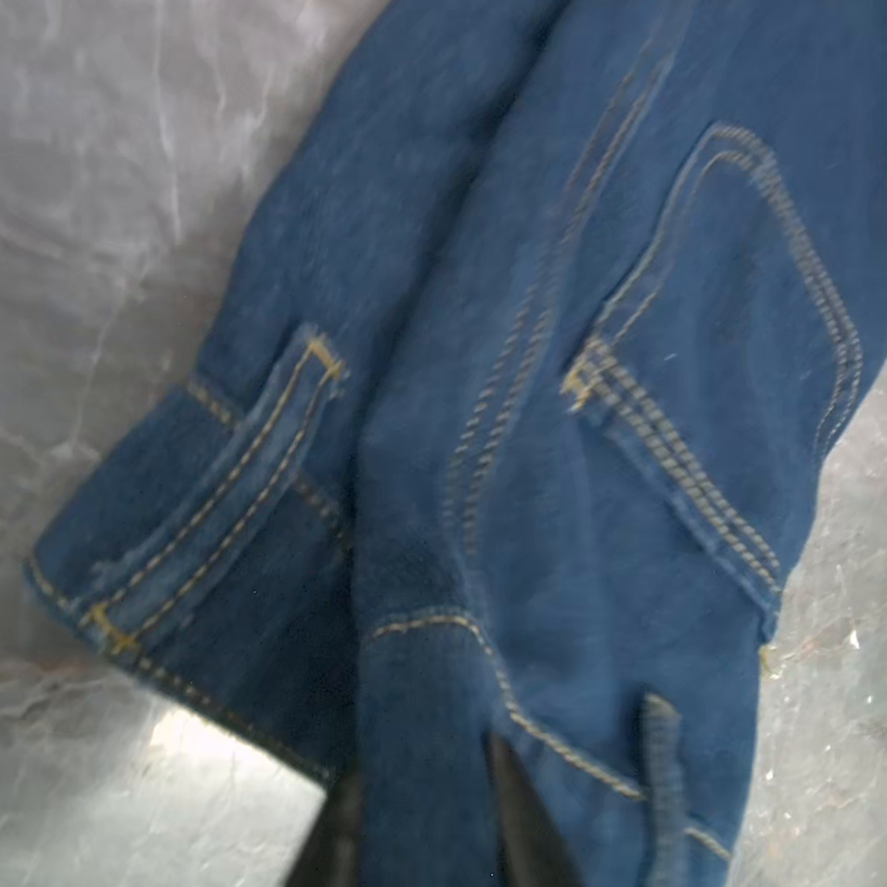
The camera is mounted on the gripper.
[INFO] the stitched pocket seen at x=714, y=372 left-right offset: Right by 9.2 cm
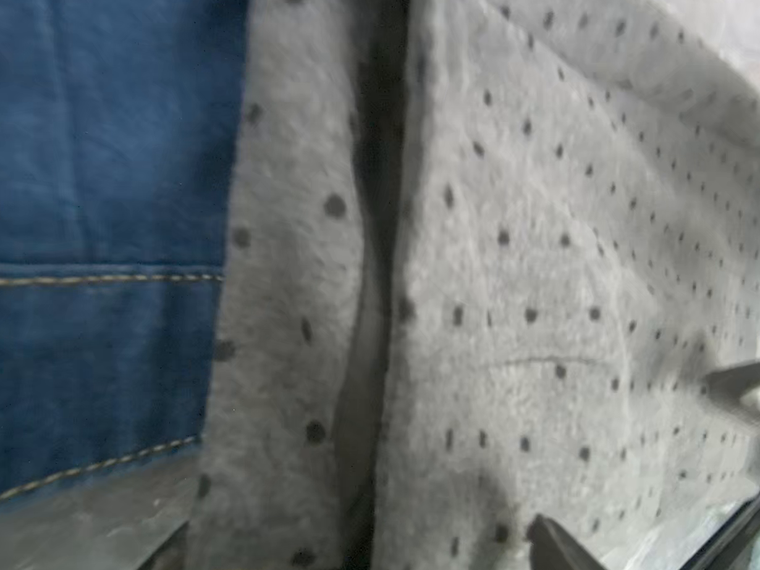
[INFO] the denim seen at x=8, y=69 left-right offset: Left by 6.2 cm
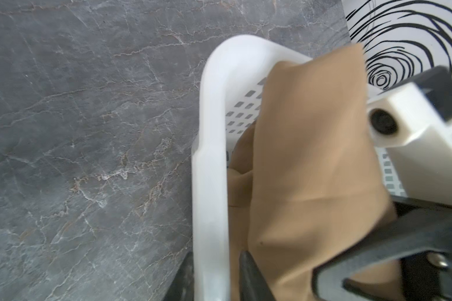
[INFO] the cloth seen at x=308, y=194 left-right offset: Right by 4.0 cm
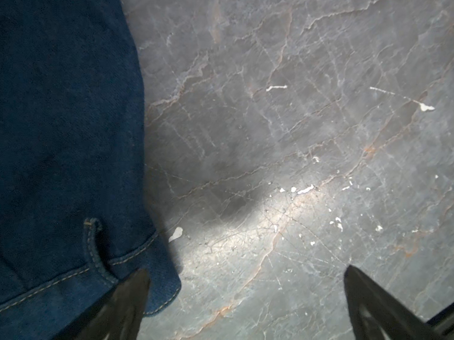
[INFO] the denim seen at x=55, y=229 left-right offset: Left by 10.5 cm
